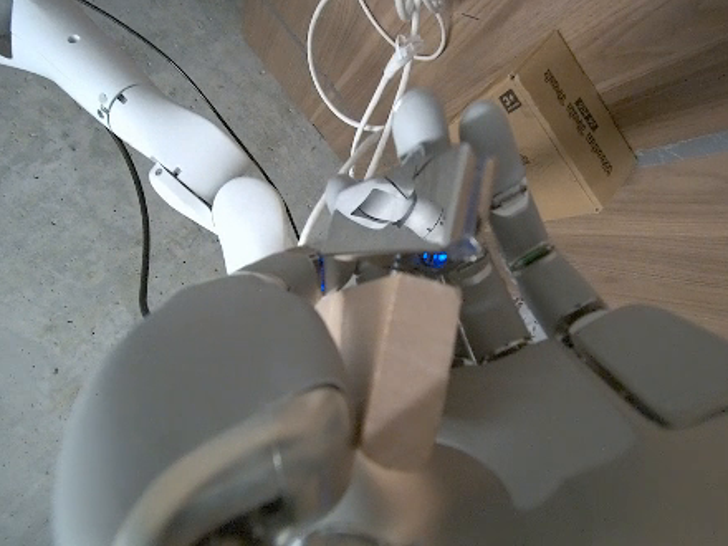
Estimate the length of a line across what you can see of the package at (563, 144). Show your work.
Real size ≈ 14.4 cm
Opposite edges: (516, 64), (601, 208)
Size in the image = √((601 − 516)² + (208 − 64)²) = 167 px
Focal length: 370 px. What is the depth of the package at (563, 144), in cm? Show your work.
Distance from the camera = focal length × real size ÷ size in the image = 370 × 14.4 ÷ 167 = 31.9 cm
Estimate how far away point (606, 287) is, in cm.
54.8
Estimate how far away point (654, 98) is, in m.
0.314
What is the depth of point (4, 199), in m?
0.694
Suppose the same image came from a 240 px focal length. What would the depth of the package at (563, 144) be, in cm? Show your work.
Distance from the camera = focal length × real size ÷ size in the image = 240 × 14.4 ÷ 167 = 20.7 cm
